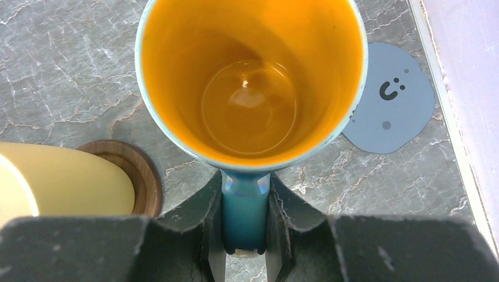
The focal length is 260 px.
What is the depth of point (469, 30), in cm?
21.4
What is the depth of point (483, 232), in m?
0.200
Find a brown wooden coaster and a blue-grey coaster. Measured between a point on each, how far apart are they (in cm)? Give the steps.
Brown wooden coaster: pixel (115, 151), depth ≈ 20.3 cm
Blue-grey coaster: pixel (393, 111), depth ≈ 20.5 cm
Offset across the image ≈ 22.7 cm
Depth offset = 20.5 − 20.3 = 0.2 cm
Distance = √(offset across the image² + depth offset²) = √(22.7² + 0.2²) = 22.7 cm
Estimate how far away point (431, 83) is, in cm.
20.6
